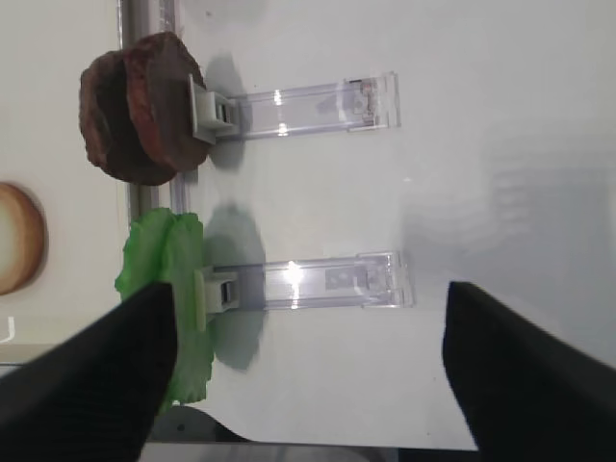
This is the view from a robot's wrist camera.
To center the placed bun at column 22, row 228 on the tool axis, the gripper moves 22.6 centimetres left and 7.9 centimetres down.
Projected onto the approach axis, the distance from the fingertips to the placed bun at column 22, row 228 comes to 24.1 centimetres.
